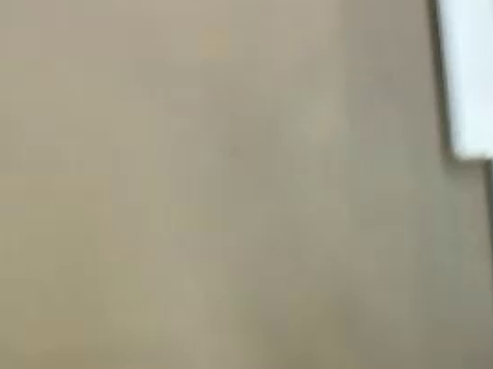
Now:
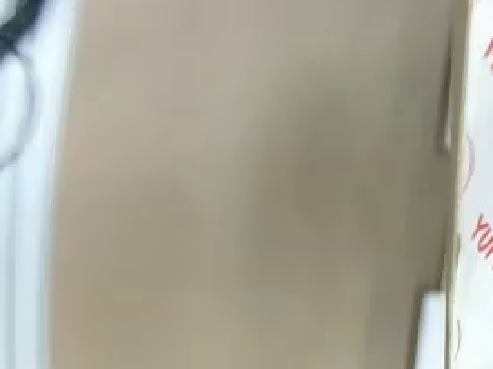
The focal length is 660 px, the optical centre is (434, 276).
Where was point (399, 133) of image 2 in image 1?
[371, 157]
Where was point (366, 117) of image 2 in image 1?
[303, 140]
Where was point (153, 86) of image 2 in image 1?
out of view
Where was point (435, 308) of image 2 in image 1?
out of view
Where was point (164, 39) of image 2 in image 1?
out of view
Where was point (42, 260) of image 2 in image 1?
out of view
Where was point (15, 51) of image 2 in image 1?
out of view
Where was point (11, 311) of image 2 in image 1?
out of view
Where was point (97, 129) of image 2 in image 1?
out of view
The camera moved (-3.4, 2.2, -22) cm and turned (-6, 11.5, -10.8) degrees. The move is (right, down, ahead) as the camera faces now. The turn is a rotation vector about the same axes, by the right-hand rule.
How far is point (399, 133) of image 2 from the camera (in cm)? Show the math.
In image 1: (371, 157)
Lens distortion: small
Corrected for the turn = (371, 157) rotated by (6, -11.5, 10.8) degrees = (262, 55)
Shift in x = 262 - 399 = -137 px
Pixels from centre = 262 - 434 = -172 px
Depth = (focal length × move right - pixels from centre × move ahead) / shift = (660 × (-3.4) - (-172) × (-22)) / (-137) = (-2244 - 3784) / (-137) = -6028 / (-137) = 44.0 cm
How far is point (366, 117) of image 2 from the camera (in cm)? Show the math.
In image 1: (303, 140)
Lens distortion: small
Corrected for the turn = (303, 140) rotated by (6, -11.5, 10.8) degrees = (190, 18)
Shift in x = 190 - 366 = -176 px
Pixels from centre = 190 - 434 = -244 px
Depth = (focal length × move right - pixels from centre × move ahead) / shift = (660 × (-3.4) - (-244) × (-22)) / (-176) = (-2244 - 5368) / (-176) = -7612 / (-176) = 43.2 cm
